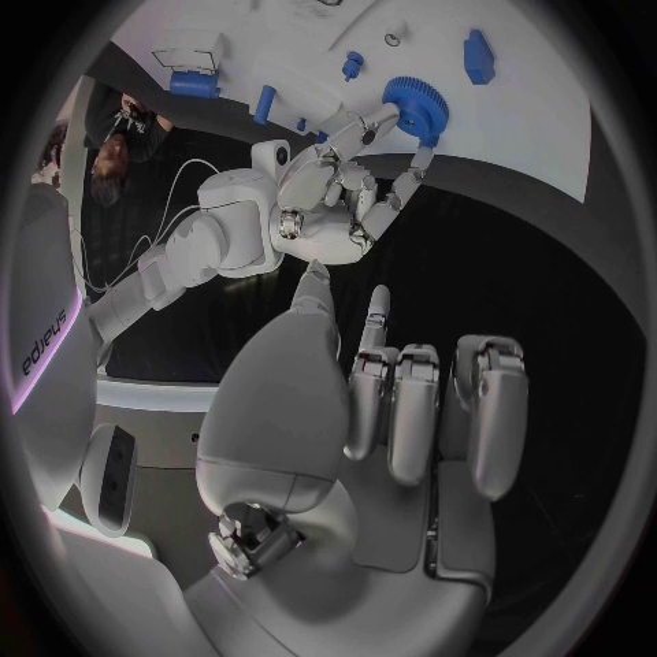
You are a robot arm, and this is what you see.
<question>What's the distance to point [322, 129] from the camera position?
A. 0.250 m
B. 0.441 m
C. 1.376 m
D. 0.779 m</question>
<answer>A.</answer>
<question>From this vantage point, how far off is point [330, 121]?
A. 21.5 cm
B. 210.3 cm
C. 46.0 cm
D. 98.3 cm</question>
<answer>A.</answer>
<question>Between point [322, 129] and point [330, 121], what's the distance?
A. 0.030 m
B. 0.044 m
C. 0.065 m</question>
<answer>B.</answer>
